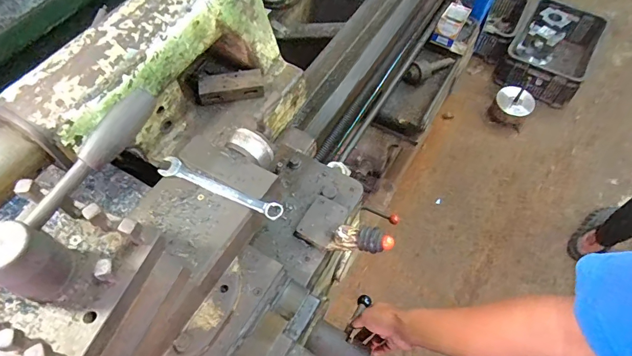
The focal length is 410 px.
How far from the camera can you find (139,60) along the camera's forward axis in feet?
1.776

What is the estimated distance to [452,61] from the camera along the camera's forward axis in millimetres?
1414

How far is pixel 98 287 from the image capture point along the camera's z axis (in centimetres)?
35.4

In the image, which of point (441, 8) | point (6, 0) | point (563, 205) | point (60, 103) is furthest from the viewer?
point (6, 0)

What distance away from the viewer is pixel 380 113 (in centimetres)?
133.3

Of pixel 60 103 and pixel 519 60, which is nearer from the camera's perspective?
pixel 60 103

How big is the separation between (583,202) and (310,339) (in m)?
1.408

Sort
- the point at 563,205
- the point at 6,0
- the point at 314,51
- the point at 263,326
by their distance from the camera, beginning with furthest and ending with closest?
the point at 6,0 > the point at 563,205 > the point at 314,51 > the point at 263,326

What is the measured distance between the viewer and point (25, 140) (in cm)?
47.8

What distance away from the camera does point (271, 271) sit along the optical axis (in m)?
0.550

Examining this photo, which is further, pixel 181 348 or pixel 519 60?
pixel 519 60

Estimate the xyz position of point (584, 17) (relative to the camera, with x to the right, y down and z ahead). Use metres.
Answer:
(1.243, -0.744, 1.880)

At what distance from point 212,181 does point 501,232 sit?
4.434 feet

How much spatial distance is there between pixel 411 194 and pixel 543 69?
85.4cm

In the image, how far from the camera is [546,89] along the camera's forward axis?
5.876ft

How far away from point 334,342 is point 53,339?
0.465 meters

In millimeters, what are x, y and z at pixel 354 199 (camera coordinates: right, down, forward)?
(63, 34, 659)

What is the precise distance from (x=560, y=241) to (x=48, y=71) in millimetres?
1646

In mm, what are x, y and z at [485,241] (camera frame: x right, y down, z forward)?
(649, 242, 1554)

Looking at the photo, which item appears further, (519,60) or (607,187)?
(519,60)

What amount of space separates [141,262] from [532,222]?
1.576 metres

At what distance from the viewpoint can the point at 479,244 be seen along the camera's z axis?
1548mm

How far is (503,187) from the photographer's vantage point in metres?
1.661
